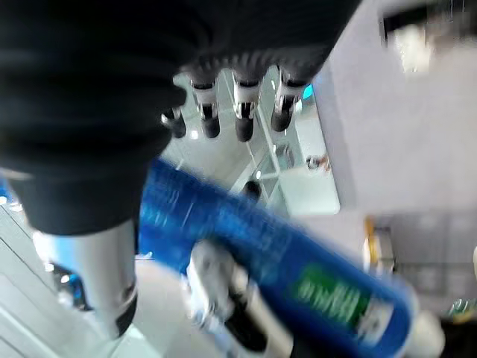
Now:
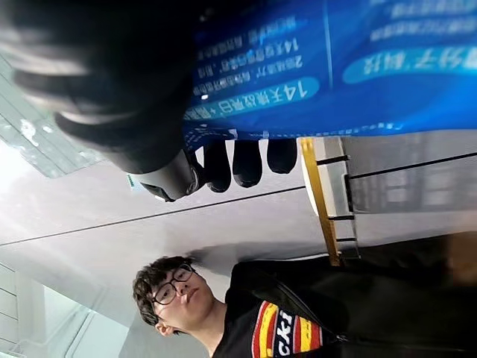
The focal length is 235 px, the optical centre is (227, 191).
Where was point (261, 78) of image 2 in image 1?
moved
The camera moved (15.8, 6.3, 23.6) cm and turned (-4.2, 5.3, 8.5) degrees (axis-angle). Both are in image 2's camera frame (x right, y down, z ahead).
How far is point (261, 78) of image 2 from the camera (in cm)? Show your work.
In image 1: it moved, so can't triangulate
Depth ≈ 7.5 cm
